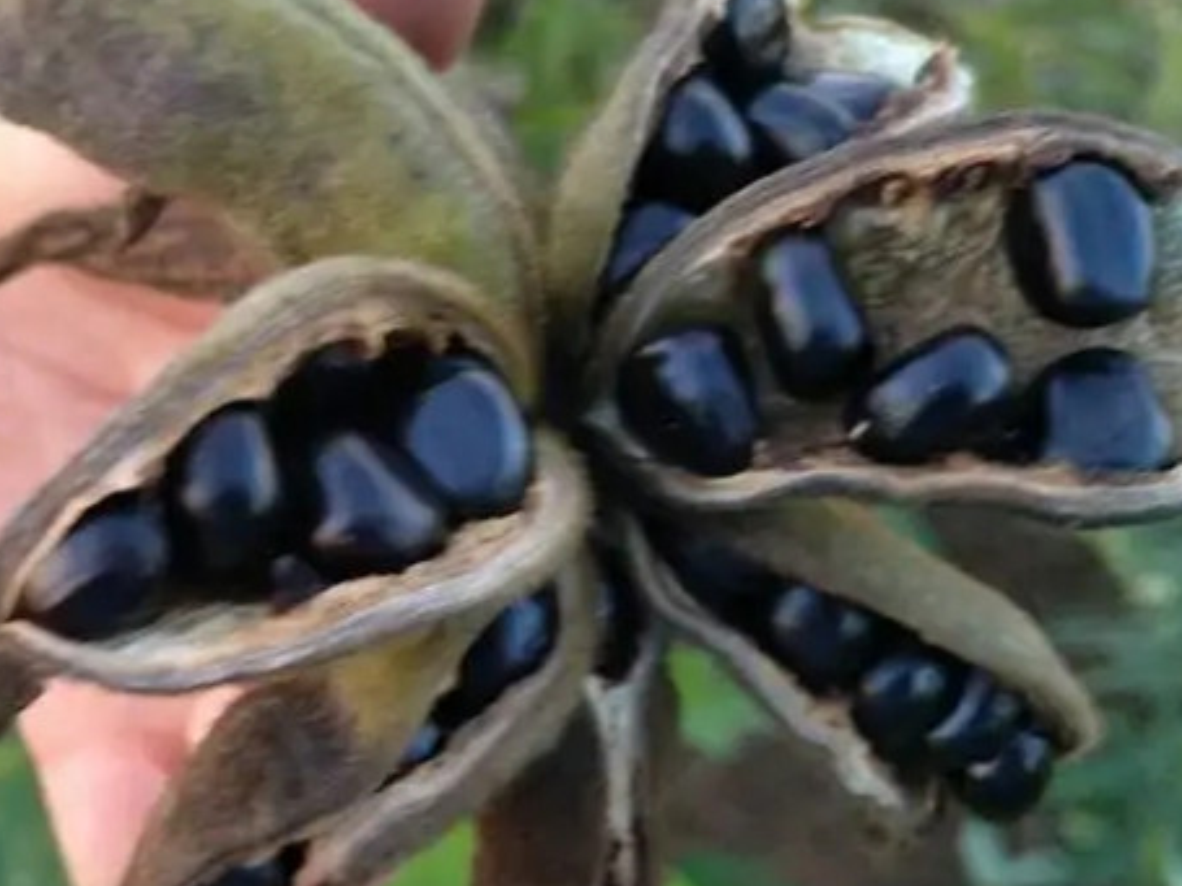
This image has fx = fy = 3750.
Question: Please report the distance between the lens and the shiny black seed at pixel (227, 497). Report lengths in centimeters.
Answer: 26 cm.

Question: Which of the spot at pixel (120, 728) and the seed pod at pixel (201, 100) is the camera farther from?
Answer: The spot at pixel (120, 728).

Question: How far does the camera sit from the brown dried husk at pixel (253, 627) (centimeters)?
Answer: 26 cm.

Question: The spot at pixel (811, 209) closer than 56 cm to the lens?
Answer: Yes.

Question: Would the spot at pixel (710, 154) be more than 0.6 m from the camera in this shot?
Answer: No.

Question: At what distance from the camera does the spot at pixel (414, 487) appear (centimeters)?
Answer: 26 cm.

